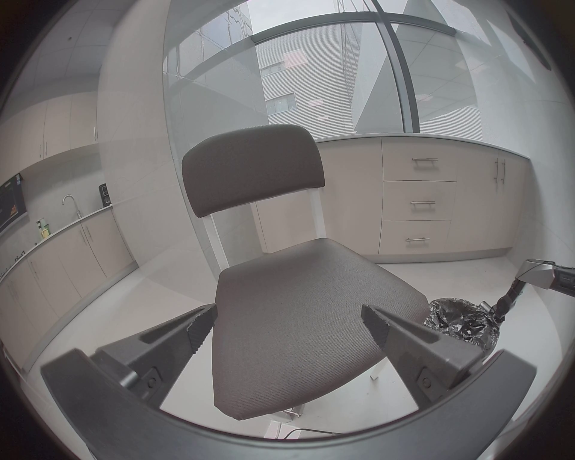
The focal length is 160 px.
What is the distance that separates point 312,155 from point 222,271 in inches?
16.68

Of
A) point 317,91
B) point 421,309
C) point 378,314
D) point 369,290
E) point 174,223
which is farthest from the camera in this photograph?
point 317,91

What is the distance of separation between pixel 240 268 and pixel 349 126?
132.6 cm

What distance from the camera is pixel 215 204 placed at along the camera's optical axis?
366 mm

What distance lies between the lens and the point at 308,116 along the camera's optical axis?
3.715ft

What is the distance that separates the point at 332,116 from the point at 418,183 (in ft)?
2.892

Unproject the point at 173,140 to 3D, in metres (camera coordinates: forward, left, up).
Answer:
(0.455, 0.433, 0.341)

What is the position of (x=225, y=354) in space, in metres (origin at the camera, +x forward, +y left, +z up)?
(0.190, 0.096, -0.193)

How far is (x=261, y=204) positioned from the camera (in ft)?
3.205

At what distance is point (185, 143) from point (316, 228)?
0.618 m

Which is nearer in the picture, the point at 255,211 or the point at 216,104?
the point at 216,104

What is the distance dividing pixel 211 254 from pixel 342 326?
0.633 meters

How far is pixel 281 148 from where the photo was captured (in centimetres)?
38.7

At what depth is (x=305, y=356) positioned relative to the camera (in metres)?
0.172

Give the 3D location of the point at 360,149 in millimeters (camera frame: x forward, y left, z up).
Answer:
(672, -362, 401)

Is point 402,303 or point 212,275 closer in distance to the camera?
point 402,303

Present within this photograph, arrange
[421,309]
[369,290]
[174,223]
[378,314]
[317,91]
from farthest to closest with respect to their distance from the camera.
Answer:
[317,91], [174,223], [369,290], [421,309], [378,314]

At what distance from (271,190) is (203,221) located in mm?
202

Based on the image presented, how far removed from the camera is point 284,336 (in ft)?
0.682

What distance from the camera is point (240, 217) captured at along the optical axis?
89.9cm

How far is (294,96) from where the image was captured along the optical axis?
3.548 feet

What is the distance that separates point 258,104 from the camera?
1.046 metres

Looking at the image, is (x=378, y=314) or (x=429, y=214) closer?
(x=378, y=314)
